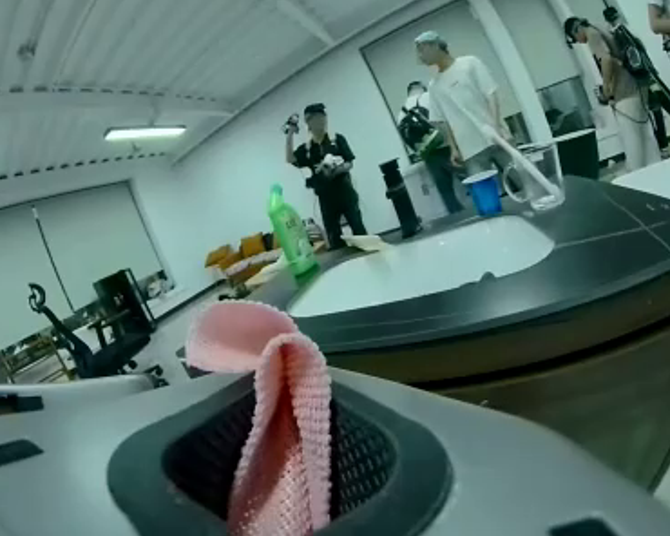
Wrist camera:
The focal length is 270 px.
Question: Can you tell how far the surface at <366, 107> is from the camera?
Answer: 3215 millimeters.

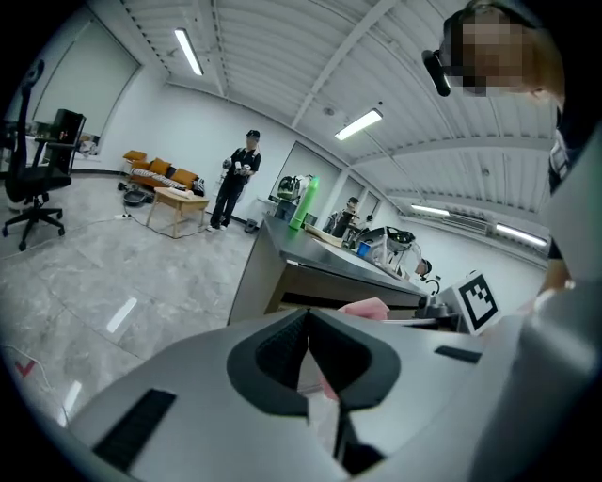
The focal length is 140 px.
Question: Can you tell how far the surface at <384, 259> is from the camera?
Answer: 732 millimeters.

